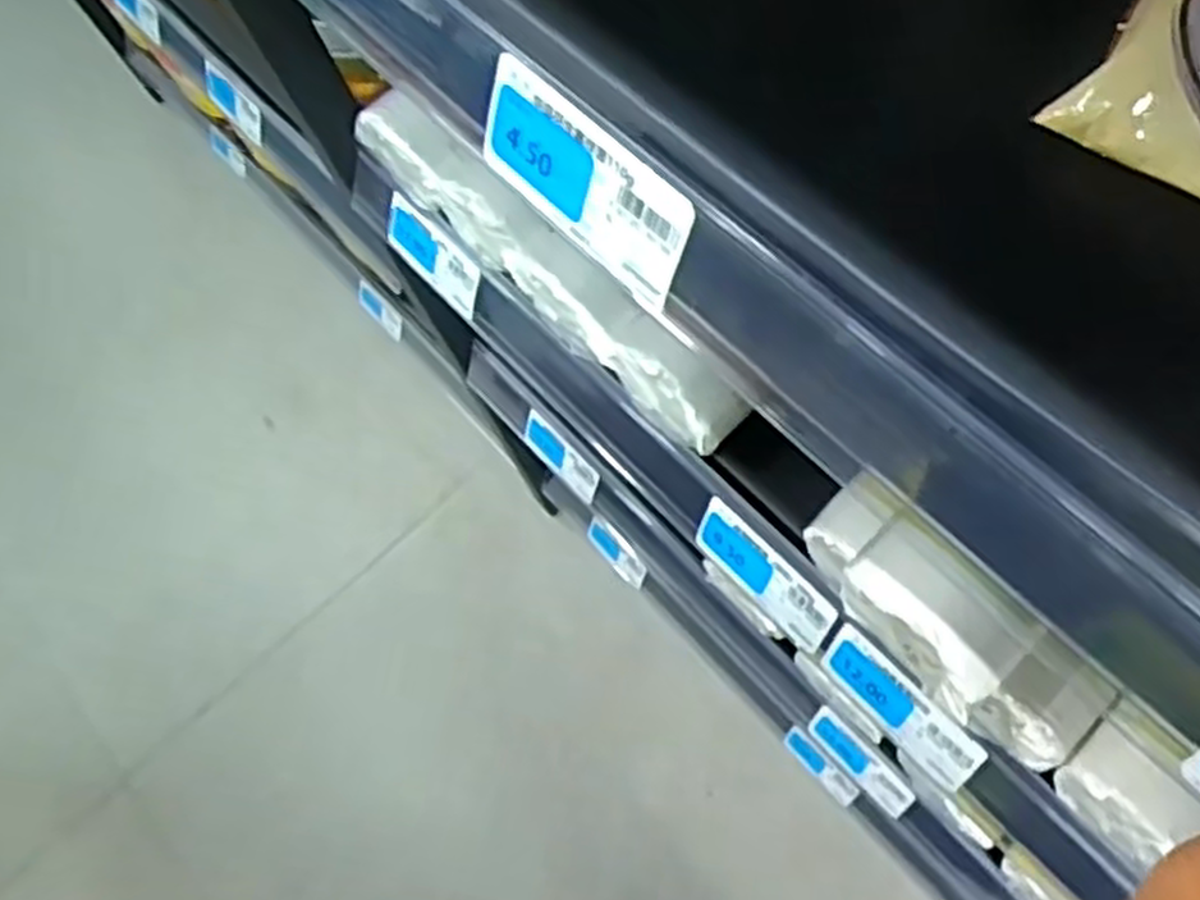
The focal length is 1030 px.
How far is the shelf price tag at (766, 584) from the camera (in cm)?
48.4
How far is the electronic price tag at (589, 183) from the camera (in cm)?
28.8
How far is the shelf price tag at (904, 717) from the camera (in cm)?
45.7
